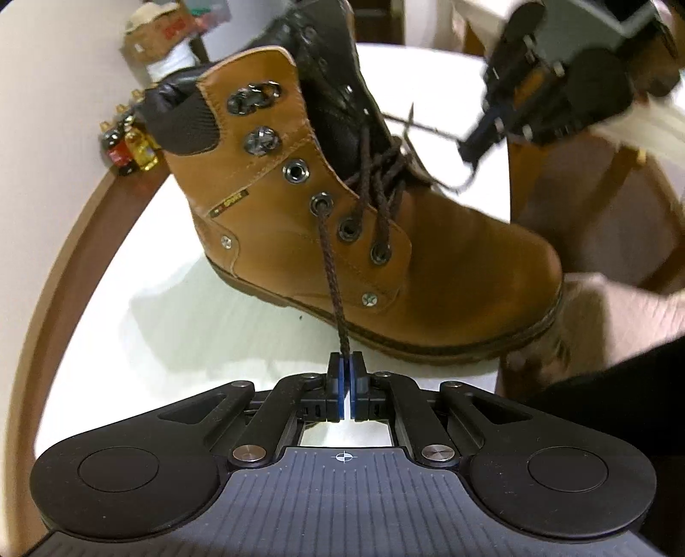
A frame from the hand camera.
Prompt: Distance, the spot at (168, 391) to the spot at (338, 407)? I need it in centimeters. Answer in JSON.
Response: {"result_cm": 21.0}

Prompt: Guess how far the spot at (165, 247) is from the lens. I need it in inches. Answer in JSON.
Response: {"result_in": 12.4}

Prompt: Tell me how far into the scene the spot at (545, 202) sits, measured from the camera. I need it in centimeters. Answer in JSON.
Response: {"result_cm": 112.9}

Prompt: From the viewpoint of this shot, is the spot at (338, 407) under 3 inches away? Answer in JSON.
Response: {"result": false}

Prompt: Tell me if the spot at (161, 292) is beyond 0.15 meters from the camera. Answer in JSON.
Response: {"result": true}

